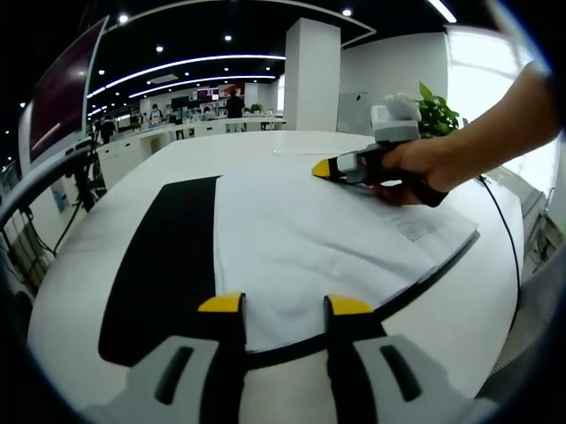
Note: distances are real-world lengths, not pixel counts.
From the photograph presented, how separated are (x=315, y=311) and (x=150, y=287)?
0.133 meters

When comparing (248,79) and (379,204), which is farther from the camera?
(248,79)

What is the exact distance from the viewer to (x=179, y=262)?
14.6cm

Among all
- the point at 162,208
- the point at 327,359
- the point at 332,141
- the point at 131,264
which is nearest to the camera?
the point at 327,359

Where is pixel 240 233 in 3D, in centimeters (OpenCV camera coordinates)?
(-4.5, 2.2, 18.4)

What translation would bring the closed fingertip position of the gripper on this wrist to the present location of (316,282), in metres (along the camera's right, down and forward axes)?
(0.020, -0.006, 0.017)

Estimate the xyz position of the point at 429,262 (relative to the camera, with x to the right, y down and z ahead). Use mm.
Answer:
(138, 49, 134)

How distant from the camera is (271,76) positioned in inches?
214.17

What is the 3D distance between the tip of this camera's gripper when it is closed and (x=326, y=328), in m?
0.032

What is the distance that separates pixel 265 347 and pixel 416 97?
295.3cm

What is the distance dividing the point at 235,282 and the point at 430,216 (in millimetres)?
258

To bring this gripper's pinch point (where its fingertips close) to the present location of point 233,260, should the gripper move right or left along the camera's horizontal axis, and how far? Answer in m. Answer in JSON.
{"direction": "left", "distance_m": 0.048}

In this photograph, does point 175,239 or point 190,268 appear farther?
point 175,239

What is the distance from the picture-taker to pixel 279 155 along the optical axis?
0.471 metres

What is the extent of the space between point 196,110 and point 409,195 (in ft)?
17.215

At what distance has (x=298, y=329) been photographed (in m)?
0.100

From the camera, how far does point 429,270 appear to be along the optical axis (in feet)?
0.417

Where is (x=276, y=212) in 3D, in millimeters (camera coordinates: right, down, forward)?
(-10, 0, 217)

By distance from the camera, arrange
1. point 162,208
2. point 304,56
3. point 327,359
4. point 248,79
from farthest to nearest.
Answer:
point 248,79 → point 304,56 → point 162,208 → point 327,359

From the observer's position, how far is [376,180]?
24.9cm

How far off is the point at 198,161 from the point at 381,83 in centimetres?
318.6

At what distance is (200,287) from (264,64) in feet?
23.034

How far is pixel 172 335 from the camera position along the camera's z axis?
0.285 ft

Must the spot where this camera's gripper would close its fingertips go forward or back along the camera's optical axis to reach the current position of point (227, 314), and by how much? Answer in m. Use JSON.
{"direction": "back", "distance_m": 0.031}

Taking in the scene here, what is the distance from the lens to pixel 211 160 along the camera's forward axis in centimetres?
44.1

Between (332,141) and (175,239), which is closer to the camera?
(175,239)

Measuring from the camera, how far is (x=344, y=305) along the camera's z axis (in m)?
0.093
